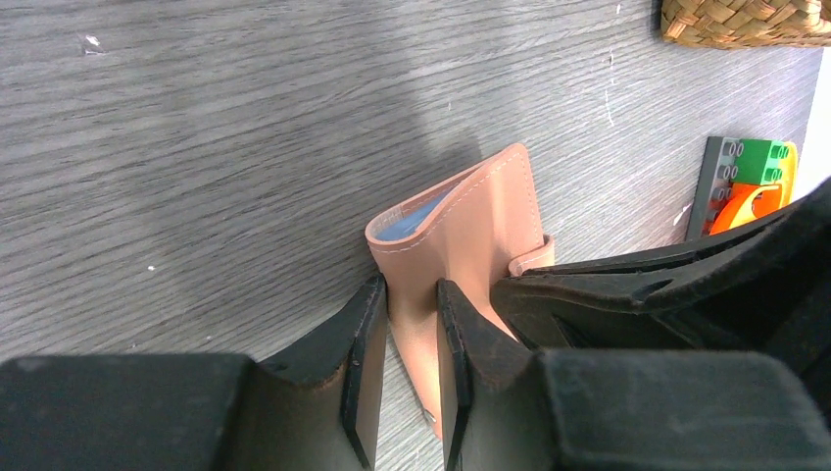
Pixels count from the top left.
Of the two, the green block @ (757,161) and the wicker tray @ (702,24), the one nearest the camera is the wicker tray.
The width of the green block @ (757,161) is 1.2 inches.
